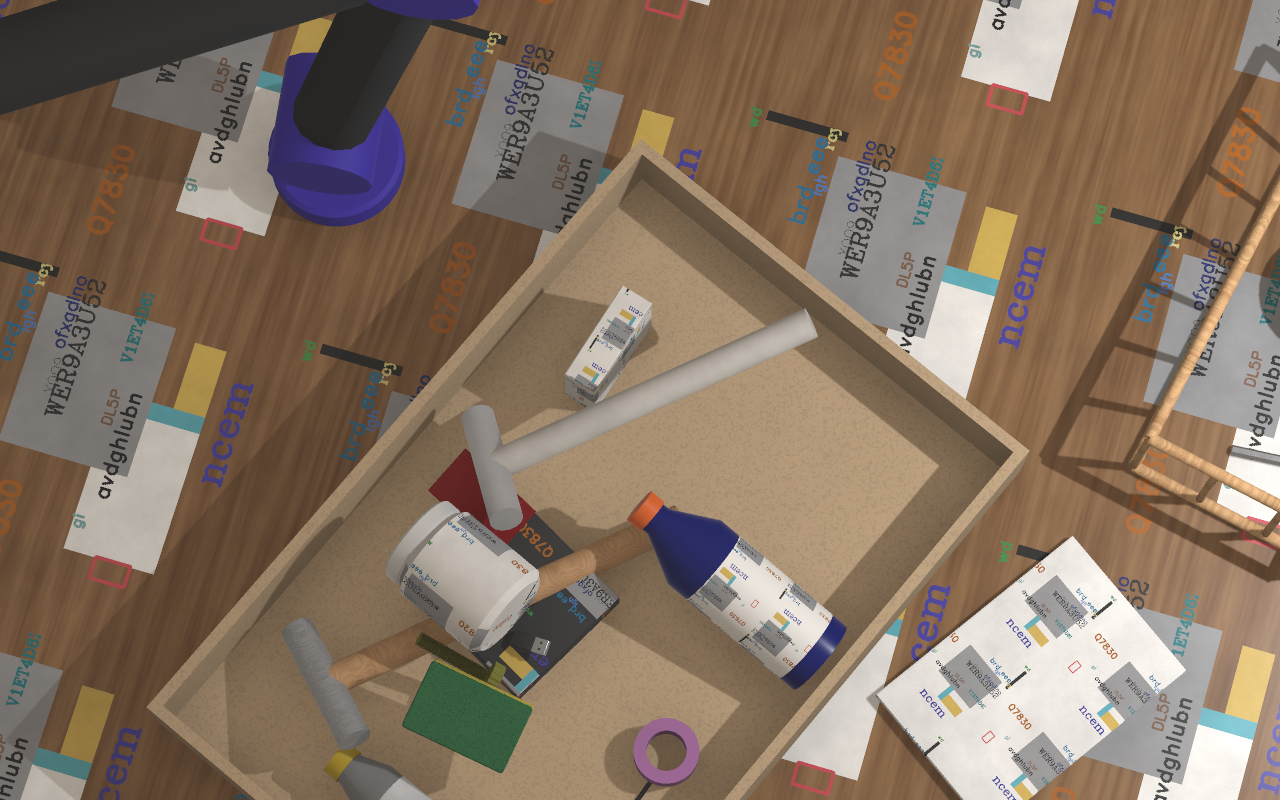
The real-world distance between the sponge seen at (x=467, y=715) and the bottle seen at (x=740, y=591) is approximately 0.23m.
From the box seen at (x=608, y=348) to the hammer seen at (x=403, y=648) it is 0.29m.
The photo places the bottle seen at (x=740, y=591) at a depth of 3.15m.
